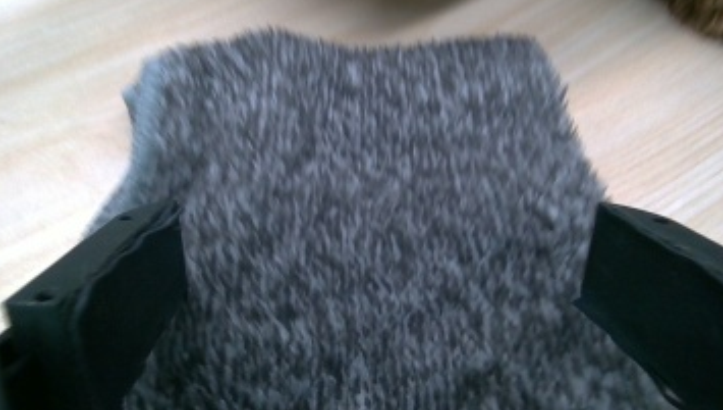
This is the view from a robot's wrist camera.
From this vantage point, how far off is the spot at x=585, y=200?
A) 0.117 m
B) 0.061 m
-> A
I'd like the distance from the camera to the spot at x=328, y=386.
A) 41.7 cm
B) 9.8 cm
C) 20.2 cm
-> B
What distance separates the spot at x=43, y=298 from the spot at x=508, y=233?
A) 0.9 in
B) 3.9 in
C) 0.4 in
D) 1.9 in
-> B
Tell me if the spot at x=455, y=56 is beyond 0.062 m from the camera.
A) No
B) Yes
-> B
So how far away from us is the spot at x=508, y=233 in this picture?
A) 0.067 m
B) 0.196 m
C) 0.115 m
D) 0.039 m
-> C
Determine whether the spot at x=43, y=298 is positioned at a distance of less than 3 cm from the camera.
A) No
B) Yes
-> A
